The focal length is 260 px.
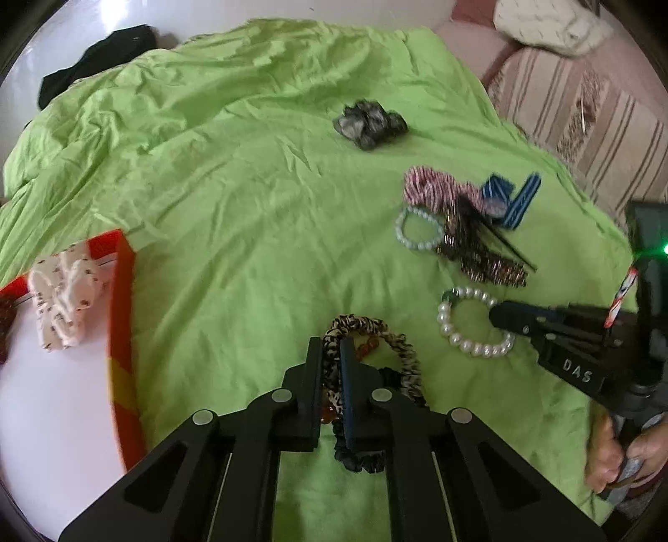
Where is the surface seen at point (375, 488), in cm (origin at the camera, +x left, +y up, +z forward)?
(-2.2, -10.6, 9.6)

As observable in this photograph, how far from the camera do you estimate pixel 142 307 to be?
5.66 inches

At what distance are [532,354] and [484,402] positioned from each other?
0.210ft

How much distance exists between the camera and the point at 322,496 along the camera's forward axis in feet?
0.307

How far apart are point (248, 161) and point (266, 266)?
16.2 cm

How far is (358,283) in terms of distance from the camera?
17.2 cm

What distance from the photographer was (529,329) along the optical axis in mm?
131

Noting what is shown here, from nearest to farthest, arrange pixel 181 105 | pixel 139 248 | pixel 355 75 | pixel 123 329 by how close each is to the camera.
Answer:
pixel 123 329
pixel 139 248
pixel 181 105
pixel 355 75

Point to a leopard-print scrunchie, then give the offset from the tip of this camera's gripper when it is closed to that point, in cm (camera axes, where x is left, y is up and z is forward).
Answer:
(393, 346), offset (-3.5, -0.4, 1.1)

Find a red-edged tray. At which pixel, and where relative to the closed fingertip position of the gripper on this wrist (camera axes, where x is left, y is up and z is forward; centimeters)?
(121, 317), offset (13.6, 1.0, -0.6)

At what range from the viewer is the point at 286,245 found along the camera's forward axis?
0.605 ft

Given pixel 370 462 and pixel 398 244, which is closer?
pixel 370 462

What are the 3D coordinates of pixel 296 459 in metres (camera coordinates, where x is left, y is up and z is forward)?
(0.018, -0.090, 0.104)

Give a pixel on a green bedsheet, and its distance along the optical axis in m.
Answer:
(234, 217), 0.200 m

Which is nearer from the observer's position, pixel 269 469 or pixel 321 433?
pixel 269 469

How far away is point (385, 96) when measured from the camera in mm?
366

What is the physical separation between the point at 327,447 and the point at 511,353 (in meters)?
0.141

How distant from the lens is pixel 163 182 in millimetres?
229

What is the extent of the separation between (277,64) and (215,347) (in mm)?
414

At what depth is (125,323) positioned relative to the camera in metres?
0.128
